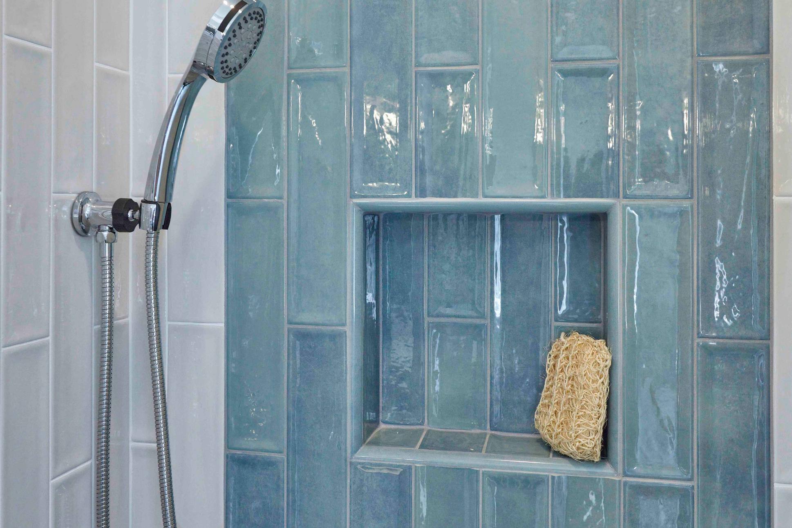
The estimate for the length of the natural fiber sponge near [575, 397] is 0.135 meters.
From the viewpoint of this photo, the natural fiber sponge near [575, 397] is 0.989 meters away.
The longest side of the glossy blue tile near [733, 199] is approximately 0.295 meters.
